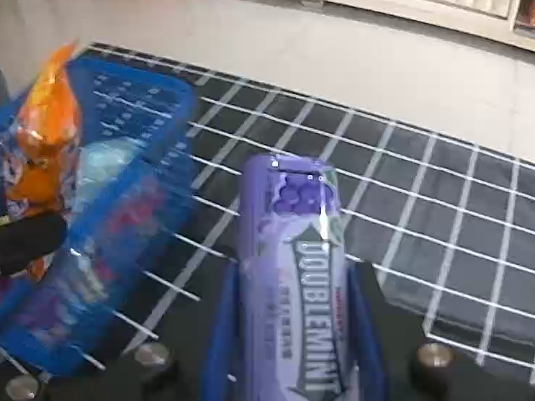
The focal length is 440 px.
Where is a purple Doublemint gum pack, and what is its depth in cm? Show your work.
Position in the image: (291, 252)
Edges: (240, 294), (346, 291)
Size in pixels = sqrt((346 - 240)^2 + (294 - 291)^2) = 106 px
Actual size: about 2.7 cm
Depth = focal length * actual size / size in pixels = 440 * 2.7 / 106 = 11.2 cm
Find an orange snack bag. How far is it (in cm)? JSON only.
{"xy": [36, 180], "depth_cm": 14.3}
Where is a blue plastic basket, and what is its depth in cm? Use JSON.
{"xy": [47, 323], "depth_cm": 23.1}
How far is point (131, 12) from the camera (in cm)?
169.4
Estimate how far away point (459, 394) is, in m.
0.064
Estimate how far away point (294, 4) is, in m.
1.649
